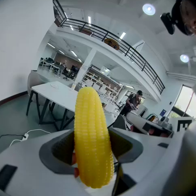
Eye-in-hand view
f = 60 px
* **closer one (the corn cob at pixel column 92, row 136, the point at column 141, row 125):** The corn cob at pixel column 92, row 136.
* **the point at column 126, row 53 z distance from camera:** 2.59 m.
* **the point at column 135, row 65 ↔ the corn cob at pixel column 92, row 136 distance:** 3.56 m.
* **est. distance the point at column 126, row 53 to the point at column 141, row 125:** 3.63 m.
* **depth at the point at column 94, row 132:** 0.09 m.
